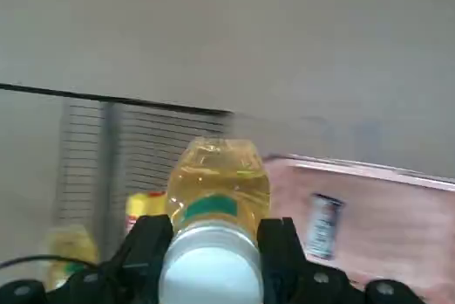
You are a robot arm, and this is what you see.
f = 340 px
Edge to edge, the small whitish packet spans 0.04 m.
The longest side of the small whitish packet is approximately 0.09 m.
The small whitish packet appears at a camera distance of 0.50 m.
